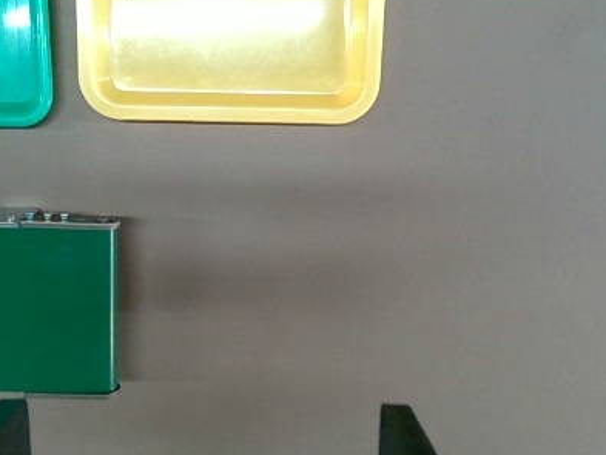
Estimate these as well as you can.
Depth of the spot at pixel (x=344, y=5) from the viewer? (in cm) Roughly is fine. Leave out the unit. 54
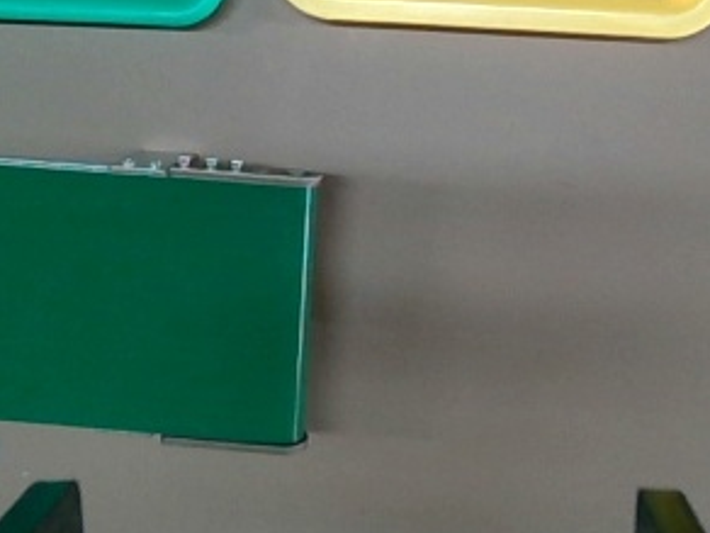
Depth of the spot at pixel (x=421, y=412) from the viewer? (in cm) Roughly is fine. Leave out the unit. 61
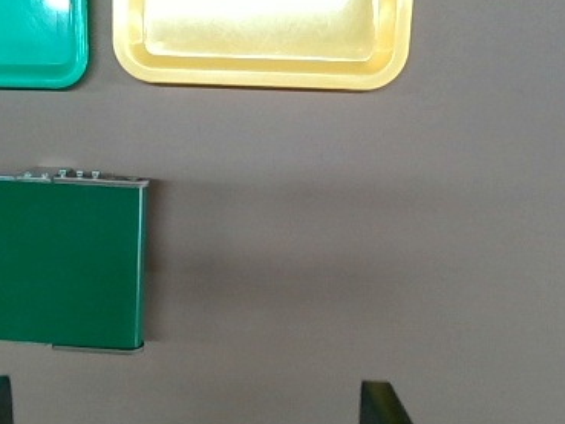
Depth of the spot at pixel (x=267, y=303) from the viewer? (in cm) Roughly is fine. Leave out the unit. 60
